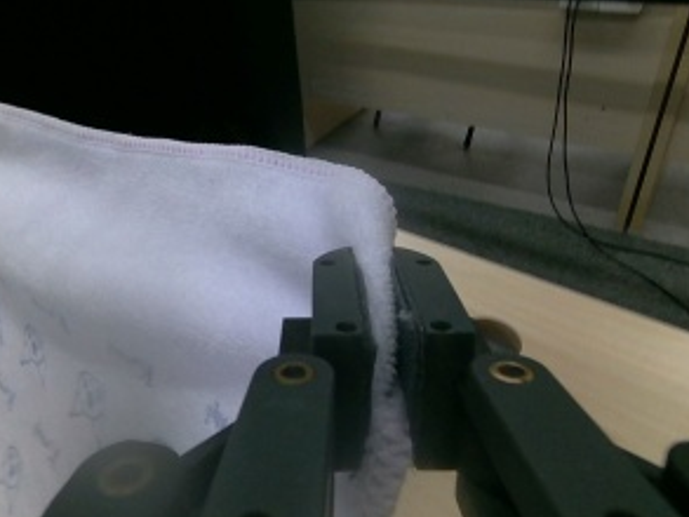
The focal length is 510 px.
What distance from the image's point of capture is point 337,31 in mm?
1635

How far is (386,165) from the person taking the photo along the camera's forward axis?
1944 millimetres

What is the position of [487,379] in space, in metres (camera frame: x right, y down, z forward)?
(0.019, 0.016, 0.069)

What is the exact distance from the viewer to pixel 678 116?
1232 mm

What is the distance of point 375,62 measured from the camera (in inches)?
63.77

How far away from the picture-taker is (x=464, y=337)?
7.7 centimetres

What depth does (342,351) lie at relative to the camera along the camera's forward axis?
0.076m

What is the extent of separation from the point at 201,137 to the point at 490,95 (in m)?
0.817

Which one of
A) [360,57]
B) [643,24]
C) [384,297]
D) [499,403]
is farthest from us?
[360,57]

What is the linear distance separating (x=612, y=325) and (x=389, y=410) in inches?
14.01

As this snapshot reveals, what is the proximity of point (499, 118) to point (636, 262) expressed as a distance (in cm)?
53.8

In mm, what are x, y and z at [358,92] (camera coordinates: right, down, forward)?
(46, -555, 1714)

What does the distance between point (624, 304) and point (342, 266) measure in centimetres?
135.3

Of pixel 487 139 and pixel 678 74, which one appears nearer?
pixel 678 74

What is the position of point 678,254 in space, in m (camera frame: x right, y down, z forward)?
(0.879, -0.009, 1.372)

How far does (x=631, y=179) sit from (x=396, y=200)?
2.281 ft

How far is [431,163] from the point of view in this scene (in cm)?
192.2

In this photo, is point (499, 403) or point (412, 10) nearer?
point (499, 403)

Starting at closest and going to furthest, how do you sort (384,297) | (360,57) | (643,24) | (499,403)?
(499,403) < (384,297) < (643,24) < (360,57)

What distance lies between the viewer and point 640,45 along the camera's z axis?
1.198 metres

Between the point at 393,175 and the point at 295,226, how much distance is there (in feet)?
5.857

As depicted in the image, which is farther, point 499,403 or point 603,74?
point 603,74

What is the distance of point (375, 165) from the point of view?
1954mm
